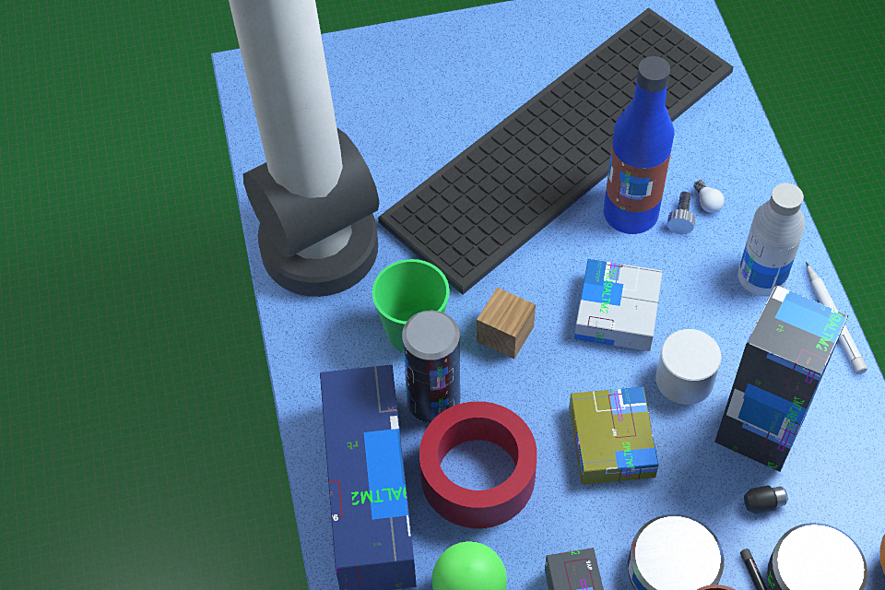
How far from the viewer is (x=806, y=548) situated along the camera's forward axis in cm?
130.2

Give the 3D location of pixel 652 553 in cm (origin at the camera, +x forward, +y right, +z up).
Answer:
(130.1, 19.0, -23.5)

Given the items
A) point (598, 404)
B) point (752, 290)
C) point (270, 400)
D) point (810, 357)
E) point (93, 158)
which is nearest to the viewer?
point (810, 357)

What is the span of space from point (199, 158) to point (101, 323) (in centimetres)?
37.2

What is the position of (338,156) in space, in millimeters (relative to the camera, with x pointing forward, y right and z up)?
(1389, -101, 134)

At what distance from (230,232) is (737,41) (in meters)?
1.02

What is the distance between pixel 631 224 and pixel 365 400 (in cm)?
36.4

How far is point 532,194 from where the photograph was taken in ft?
5.06

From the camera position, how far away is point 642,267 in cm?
147.3

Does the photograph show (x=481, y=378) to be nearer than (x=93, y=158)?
Yes

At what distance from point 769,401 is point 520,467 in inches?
9.27

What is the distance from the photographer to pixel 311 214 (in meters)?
1.40

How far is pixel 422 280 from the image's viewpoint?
1.44 m

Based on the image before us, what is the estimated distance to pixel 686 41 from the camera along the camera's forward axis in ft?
5.44

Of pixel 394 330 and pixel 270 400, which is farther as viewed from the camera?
pixel 270 400

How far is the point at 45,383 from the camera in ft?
7.68

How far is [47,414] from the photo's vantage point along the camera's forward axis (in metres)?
2.31
